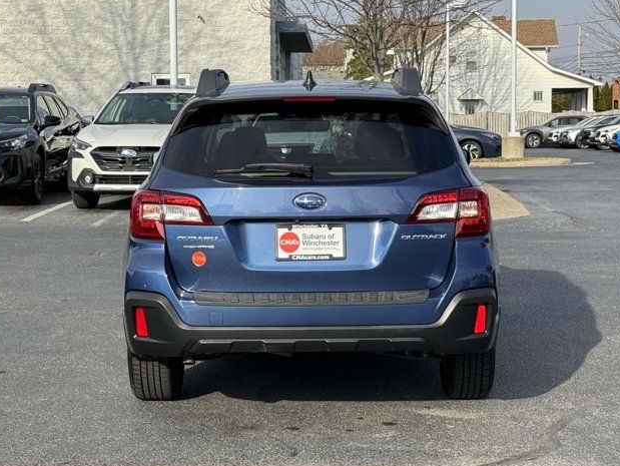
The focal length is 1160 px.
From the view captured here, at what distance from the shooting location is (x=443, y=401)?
6.18 m

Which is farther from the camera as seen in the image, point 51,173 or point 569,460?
point 51,173

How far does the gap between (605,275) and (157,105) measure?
8796mm

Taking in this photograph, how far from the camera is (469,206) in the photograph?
5.57 meters

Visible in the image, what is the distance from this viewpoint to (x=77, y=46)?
32.5 m

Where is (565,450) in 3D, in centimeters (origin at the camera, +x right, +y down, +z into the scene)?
(115, 98, 526)

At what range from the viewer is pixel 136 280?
5587 millimetres

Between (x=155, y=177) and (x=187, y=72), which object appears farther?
(x=187, y=72)

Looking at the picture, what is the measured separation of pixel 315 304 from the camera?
17.8ft

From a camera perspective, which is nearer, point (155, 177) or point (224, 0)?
point (155, 177)

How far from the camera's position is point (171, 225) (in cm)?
552

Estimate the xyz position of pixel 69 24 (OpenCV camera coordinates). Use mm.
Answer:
(-6695, -5802, 32412)

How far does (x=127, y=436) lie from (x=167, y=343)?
48 cm

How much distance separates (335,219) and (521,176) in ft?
68.7

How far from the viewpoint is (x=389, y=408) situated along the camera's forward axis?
6043mm

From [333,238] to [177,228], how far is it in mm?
739

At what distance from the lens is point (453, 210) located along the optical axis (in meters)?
5.53

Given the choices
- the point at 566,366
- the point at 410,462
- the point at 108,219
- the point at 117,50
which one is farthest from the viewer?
the point at 117,50

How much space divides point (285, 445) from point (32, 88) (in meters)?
14.1

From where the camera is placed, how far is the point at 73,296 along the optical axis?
9550 mm

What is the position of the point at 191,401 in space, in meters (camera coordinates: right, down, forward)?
(-0.63, 0.90, 6.20)

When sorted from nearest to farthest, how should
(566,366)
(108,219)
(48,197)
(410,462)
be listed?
(410,462)
(566,366)
(108,219)
(48,197)

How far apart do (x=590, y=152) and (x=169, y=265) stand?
39.5 meters
